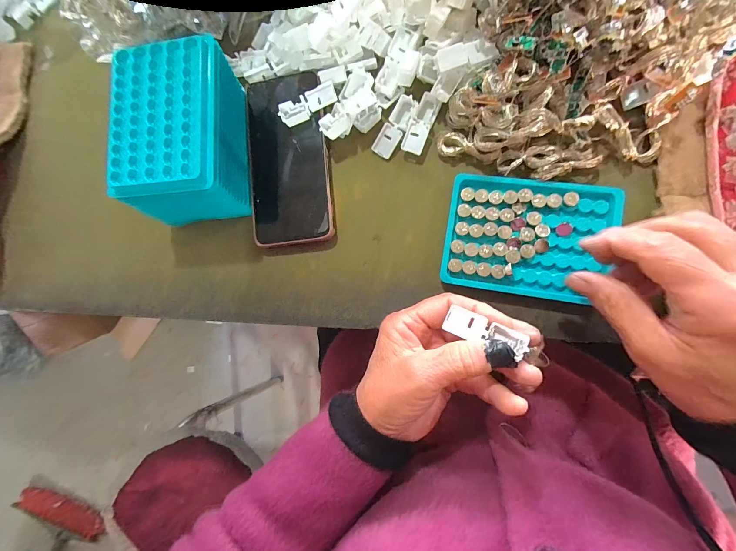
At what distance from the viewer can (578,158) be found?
0.26 meters

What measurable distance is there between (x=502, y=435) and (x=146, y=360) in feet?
3.75

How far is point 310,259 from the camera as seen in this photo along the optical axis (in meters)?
0.31

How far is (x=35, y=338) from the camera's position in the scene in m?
0.88

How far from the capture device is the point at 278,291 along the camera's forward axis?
310 mm

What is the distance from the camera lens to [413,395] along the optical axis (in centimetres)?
20.4

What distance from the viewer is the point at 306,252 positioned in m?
0.31

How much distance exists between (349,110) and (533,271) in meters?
0.21

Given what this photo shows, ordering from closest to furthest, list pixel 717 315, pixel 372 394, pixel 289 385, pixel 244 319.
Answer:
pixel 717 315
pixel 372 394
pixel 244 319
pixel 289 385

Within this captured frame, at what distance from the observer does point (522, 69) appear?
27.2cm

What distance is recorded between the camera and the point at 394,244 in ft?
0.96

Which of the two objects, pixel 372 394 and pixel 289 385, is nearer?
pixel 372 394

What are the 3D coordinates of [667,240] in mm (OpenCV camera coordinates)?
(166, -20, 178)

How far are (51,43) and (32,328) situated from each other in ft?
2.71

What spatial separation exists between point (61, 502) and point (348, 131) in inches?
63.69

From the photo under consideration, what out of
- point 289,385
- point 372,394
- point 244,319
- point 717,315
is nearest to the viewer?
point 717,315

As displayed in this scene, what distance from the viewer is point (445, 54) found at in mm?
270

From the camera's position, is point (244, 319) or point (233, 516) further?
point (244, 319)

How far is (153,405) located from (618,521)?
128.6 cm

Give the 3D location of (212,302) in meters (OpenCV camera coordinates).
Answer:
(-0.154, 0.027, 0.318)

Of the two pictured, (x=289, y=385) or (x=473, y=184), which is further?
(x=289, y=385)

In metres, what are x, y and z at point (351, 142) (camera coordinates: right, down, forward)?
(-0.016, -0.128, 0.309)

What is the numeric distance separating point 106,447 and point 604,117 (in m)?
1.53
